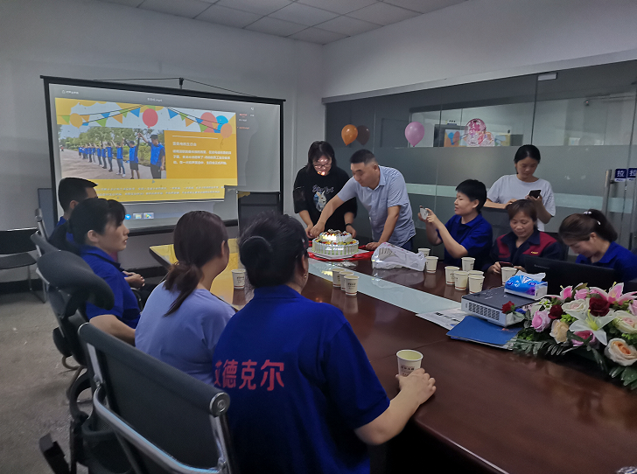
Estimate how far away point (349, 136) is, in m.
5.578
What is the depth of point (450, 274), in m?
2.299
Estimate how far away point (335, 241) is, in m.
2.971
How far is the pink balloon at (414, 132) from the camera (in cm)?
474.6
